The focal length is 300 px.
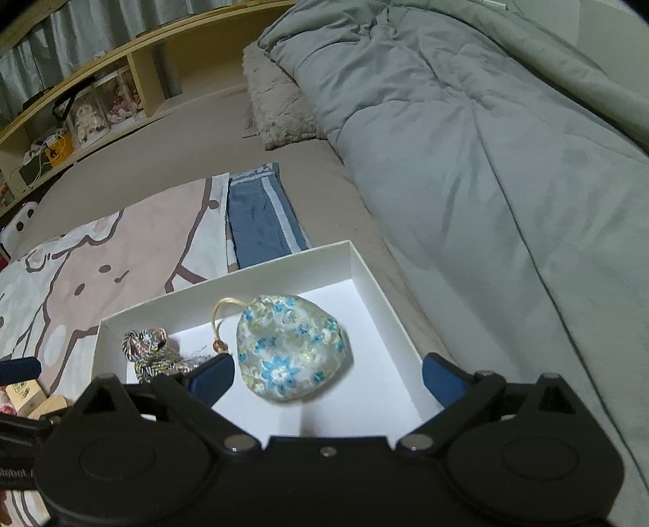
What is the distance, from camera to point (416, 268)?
0.300 m

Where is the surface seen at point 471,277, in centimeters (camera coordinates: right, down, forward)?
(12.1, -0.3, 24.1)

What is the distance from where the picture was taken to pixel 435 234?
0.889 feet

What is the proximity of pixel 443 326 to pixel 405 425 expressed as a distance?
0.329 ft

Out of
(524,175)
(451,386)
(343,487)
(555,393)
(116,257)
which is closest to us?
(343,487)

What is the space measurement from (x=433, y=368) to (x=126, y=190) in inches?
25.77

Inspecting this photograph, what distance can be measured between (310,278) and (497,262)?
17.1 cm

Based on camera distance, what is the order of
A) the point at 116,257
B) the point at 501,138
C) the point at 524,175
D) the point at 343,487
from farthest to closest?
the point at 116,257
the point at 501,138
the point at 524,175
the point at 343,487

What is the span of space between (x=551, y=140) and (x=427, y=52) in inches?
11.33

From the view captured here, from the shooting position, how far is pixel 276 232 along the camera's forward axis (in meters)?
0.356

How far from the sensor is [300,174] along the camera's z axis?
0.474 meters

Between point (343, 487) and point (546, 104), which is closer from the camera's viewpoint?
point (343, 487)

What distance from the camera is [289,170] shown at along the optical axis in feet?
1.605

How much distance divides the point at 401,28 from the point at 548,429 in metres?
0.646

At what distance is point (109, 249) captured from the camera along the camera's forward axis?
1.238ft

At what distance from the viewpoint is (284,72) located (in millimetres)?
522

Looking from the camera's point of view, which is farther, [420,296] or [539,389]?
[420,296]

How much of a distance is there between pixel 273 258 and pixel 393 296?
13.6 centimetres

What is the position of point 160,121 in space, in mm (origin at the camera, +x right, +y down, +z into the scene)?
(-520, -488, 719)

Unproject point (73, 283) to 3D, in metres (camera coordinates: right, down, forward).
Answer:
(-0.398, 0.004, 0.340)

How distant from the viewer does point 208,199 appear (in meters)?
0.398

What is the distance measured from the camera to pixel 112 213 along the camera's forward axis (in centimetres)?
45.7

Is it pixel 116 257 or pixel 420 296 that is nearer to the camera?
pixel 420 296
